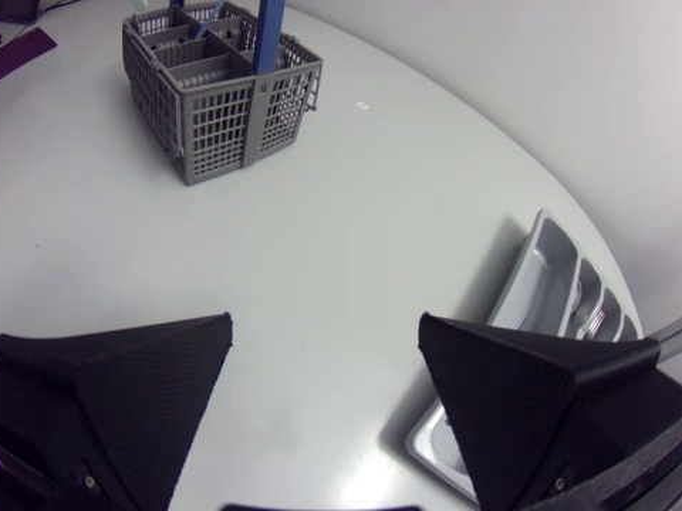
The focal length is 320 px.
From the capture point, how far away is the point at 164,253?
0.836ft

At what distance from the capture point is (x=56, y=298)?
0.197 meters

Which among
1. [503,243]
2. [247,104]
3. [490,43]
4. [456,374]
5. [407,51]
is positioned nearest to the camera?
[456,374]

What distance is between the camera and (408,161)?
1.383 ft

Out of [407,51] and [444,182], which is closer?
[444,182]

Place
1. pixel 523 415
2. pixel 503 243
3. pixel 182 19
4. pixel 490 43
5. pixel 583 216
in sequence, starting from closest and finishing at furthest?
pixel 523 415, pixel 182 19, pixel 503 243, pixel 490 43, pixel 583 216

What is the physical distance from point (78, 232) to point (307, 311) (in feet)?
0.765

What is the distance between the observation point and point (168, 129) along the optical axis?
0.815 ft

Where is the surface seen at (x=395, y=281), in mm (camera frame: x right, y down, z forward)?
(54, 26, 316)

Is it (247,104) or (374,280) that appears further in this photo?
(374,280)

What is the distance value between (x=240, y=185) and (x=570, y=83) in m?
0.633

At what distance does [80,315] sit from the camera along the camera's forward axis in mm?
201

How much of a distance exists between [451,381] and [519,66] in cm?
66.9

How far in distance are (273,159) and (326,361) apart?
0.225 meters

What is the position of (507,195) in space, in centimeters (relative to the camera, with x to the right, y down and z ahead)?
(27.0, -9.4, 46.7)

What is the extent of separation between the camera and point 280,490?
191mm

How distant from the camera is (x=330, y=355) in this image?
0.259 meters

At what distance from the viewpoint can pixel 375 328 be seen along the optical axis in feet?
0.931

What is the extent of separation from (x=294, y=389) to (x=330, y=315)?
0.236ft

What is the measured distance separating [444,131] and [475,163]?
0.256 ft

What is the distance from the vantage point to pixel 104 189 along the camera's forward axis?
0.859ft

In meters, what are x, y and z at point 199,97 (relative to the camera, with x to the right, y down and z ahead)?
(-0.109, -0.122, 0.212)

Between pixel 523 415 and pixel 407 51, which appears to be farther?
pixel 407 51
